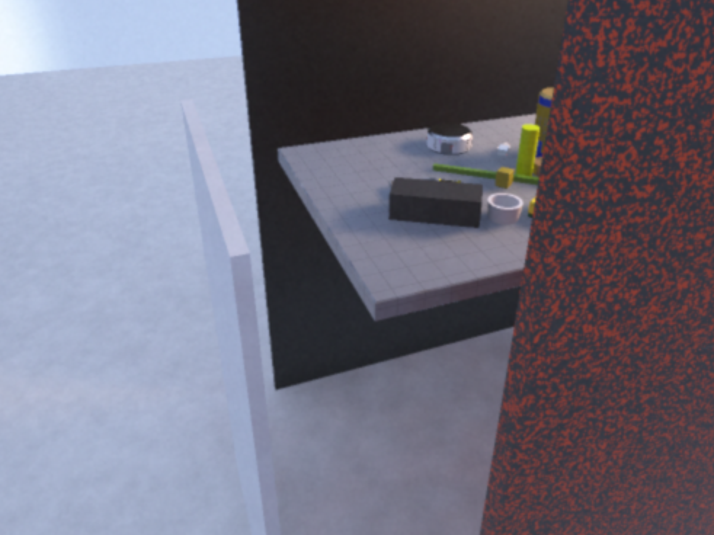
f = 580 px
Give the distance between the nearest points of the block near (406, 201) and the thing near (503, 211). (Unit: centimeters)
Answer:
0.9
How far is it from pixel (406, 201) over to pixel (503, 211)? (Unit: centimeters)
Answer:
14.2
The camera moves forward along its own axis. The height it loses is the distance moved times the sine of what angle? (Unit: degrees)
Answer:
34
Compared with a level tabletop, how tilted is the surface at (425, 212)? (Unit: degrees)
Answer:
90
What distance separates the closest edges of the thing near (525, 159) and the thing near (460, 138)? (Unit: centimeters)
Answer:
11.4
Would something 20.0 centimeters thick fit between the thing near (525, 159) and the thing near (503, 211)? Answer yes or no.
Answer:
No.
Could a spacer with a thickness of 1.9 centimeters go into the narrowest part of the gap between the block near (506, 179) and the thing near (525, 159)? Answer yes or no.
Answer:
Yes.
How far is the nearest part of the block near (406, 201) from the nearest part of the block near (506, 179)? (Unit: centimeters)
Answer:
8.9
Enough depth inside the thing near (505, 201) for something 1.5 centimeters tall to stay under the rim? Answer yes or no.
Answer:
Yes.
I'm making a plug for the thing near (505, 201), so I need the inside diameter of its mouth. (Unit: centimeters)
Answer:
4.2
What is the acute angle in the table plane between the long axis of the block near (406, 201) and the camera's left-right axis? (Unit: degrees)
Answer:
11
